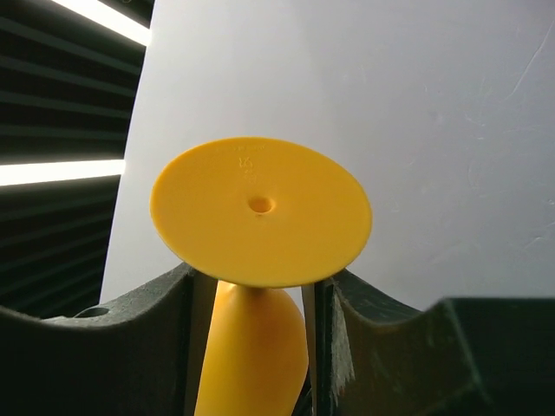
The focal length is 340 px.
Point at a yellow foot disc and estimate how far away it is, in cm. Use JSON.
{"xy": [261, 212], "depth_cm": 11.6}
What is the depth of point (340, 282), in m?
0.096
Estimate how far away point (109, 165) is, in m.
2.390
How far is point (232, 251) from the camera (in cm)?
9.8
